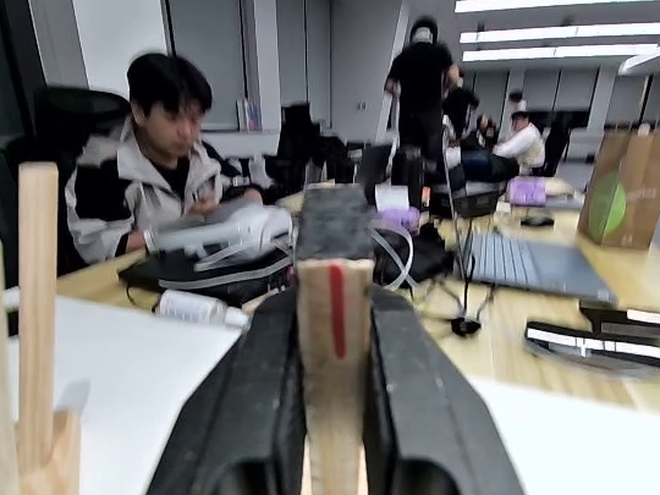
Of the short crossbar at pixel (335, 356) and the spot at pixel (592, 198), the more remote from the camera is the spot at pixel (592, 198).
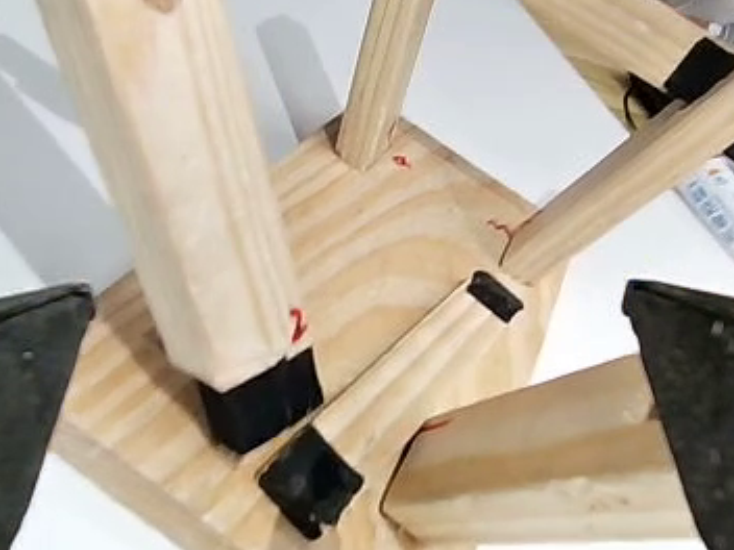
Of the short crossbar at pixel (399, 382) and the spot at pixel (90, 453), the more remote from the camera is the short crossbar at pixel (399, 382).
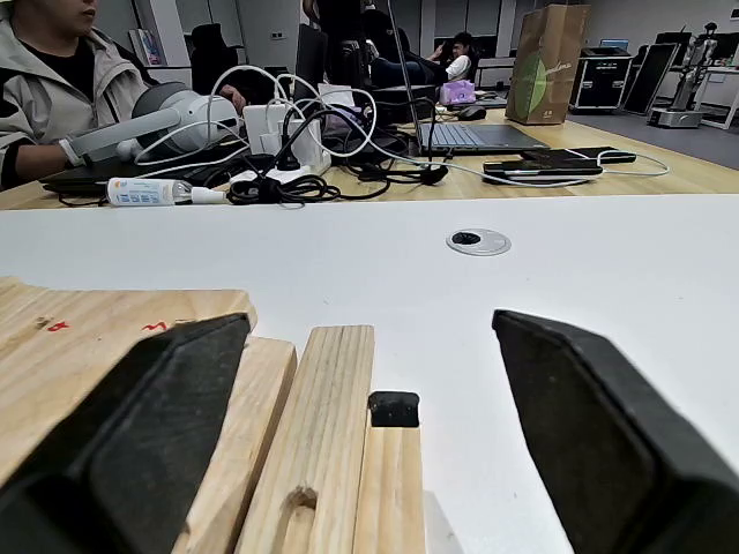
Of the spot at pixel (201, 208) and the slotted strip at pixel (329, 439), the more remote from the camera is the spot at pixel (201, 208).
